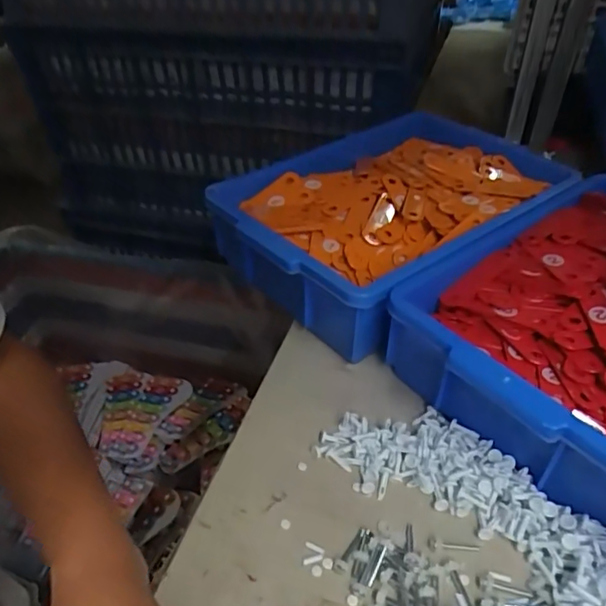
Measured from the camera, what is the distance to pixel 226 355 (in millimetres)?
1173

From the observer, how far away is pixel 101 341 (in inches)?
49.86

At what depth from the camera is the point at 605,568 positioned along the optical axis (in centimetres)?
34.0

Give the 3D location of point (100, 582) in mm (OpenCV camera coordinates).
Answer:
(-100, 138, 257)

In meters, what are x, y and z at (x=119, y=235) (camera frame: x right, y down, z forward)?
(-0.423, -0.154, 1.200)

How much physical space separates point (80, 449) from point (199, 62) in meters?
0.757

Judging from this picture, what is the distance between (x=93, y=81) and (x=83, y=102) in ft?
0.181

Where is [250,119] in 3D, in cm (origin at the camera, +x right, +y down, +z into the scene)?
(-9.5, -33.6, 95.4)

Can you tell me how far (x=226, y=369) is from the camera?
1210mm

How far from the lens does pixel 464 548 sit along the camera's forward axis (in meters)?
0.371

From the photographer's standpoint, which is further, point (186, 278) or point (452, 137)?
point (186, 278)

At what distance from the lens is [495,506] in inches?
15.21

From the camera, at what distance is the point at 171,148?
105.5 centimetres

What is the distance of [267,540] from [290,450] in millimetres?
75

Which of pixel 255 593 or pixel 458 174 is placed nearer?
pixel 255 593

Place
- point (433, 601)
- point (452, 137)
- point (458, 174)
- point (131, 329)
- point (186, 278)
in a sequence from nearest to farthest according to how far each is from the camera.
point (433, 601) → point (458, 174) → point (452, 137) → point (186, 278) → point (131, 329)

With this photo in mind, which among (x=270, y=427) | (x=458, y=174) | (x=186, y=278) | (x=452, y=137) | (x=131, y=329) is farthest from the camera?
(x=131, y=329)

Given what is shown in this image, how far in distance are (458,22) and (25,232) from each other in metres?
1.076

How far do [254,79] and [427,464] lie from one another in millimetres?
725

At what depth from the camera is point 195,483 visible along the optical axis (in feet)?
3.391

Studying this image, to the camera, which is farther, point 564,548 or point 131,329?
point 131,329

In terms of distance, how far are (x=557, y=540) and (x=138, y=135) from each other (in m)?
0.998

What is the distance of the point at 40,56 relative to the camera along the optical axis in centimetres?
100.5
